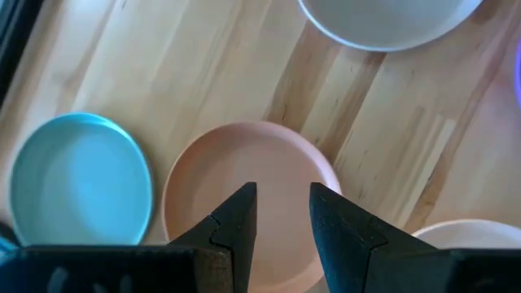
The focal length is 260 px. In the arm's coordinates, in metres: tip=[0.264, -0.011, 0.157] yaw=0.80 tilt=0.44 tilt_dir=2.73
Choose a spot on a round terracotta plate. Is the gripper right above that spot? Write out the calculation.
Round terracotta plate: at (247, 151)
Going straight down, the gripper lands at: (299, 176)
Offset right in the image ≈ -0.055 m
Offset up in the image ≈ 0.027 m
Image right, in the arm's axes = (cos(yaw), sin(yaw)) = (cos(0.80), sin(0.80)) = (0.697, 0.717)
Image up, in the arm's axes = (-sin(yaw), cos(yaw)) = (-0.717, 0.697)
Move = offset right × image right + offset up × image up = -0.055 × (0.697, 0.717) + 0.027 × (-0.717, 0.697) = (-0.058, -0.021) m
New position = tip + move = (0.264, -0.011) + (-0.058, -0.021) = (0.206, -0.032) m
Distance to move = √((-0.058)² + (-0.021)²) = 0.062 m
Lined up (within 0.02 m)? 0.062 ≥ 0.02, so no
